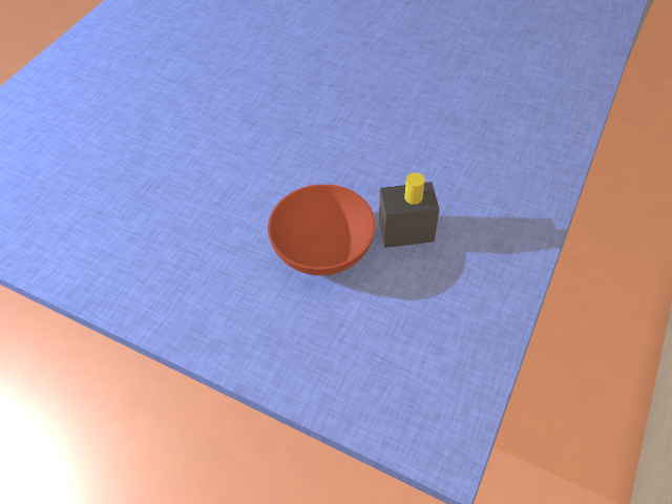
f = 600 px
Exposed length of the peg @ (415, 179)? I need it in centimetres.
3.4 cm
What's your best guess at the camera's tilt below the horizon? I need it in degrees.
55°
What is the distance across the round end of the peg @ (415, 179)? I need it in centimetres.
2.2 cm
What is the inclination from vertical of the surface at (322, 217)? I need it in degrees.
50°
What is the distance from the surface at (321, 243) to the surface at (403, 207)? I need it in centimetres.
12.5 cm
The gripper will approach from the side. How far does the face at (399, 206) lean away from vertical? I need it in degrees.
90°
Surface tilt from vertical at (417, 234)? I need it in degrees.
0°
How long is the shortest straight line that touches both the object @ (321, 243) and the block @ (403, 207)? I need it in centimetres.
1.2 cm
